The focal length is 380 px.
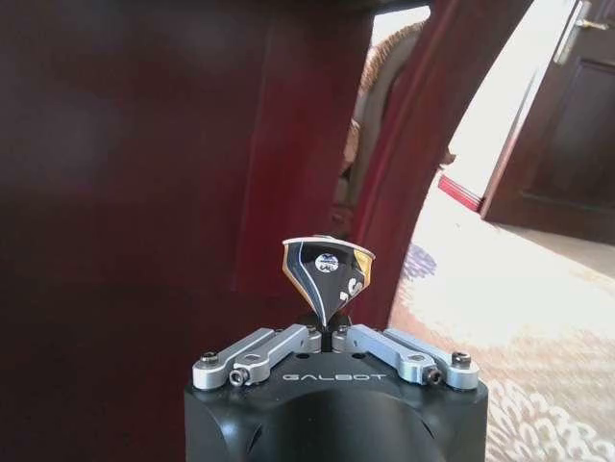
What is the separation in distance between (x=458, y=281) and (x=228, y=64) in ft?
3.359

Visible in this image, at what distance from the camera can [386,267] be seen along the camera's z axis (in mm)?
445

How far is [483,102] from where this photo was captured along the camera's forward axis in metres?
2.093

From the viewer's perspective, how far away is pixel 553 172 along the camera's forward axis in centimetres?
183.7

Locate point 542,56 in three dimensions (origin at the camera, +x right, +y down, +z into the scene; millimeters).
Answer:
(1077, -794, 1681)

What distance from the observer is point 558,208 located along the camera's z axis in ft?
6.263

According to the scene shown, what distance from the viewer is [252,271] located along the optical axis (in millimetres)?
812

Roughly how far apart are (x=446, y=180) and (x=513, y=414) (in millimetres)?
1757

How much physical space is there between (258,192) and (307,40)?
0.289 m

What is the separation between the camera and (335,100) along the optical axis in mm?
705

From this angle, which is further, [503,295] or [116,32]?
[503,295]

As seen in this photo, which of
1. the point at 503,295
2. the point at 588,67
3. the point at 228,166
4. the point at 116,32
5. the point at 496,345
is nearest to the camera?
the point at 116,32

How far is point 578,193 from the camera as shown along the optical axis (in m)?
1.878

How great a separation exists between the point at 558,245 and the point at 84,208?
2.018m

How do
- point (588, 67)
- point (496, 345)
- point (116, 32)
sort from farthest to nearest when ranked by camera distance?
point (588, 67)
point (496, 345)
point (116, 32)

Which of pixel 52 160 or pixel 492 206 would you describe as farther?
pixel 492 206

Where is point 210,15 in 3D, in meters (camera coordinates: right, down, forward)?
(-0.150, -0.351, 0.605)

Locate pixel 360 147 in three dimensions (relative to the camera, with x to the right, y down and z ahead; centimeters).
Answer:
(16.4, -24.3, 107.9)

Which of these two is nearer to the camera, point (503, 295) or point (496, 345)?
point (496, 345)

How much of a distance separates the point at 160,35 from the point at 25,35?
18.1 centimetres

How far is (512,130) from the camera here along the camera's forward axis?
1827 mm

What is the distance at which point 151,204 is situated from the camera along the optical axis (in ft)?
2.302

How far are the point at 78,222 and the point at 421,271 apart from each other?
1033 millimetres
